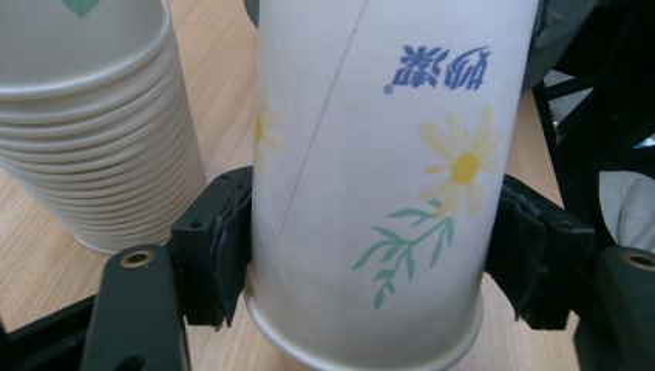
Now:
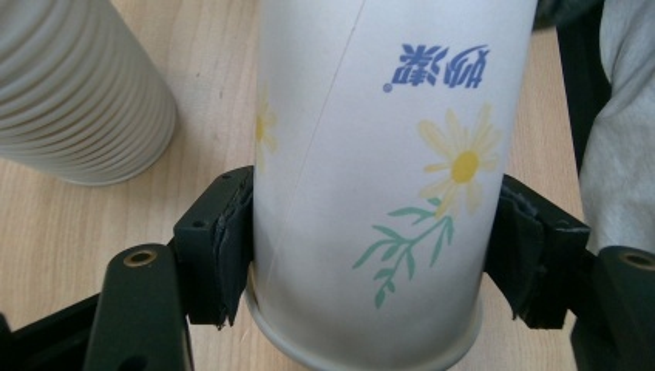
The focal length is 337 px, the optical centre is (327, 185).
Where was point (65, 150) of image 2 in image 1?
[102, 207]
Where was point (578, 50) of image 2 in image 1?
[584, 211]
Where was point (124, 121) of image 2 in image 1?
[163, 193]
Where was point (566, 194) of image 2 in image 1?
hidden
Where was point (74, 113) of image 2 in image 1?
[127, 174]
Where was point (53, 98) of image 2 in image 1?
[118, 155]
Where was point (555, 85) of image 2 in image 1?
hidden
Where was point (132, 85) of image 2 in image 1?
[181, 164]
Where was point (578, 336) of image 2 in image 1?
on the gripper
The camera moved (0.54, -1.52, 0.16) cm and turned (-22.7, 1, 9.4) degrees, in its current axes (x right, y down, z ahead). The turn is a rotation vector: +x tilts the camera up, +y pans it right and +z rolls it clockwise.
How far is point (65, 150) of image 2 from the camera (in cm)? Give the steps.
In image 1: (102, 207)
Lens distortion: small
Without the rotation = (102, 207) rotated by (22.7, -1, -9.4) degrees = (82, 109)
Shift in y = 109 - 150 = -41 px
Pixels from centre = 109 - 185 = -76 px
Depth = (focal length * move down - pixels from centre * move ahead) / shift = (337 * (-1.52) - (-76) * 0.16) / (-41) = (-512.24 - (-12.16)) / (-41) = -500.08 / (-41) = 12.2 cm
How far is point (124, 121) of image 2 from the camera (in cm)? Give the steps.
In image 1: (163, 193)
Lens distortion: small
Without the rotation = (163, 193) rotated by (22.7, -1, -9.4) degrees = (138, 84)
Shift in y = 84 - 121 = -37 px
Pixels from centre = 84 - 185 = -101 px
Depth = (focal length * move down - pixels from centre * move ahead) / shift = (337 * (-1.52) - (-101) * 0.16) / (-37) = (-512.24 - (-16.16)) / (-37) = -496.08 / (-37) = 13.4 cm
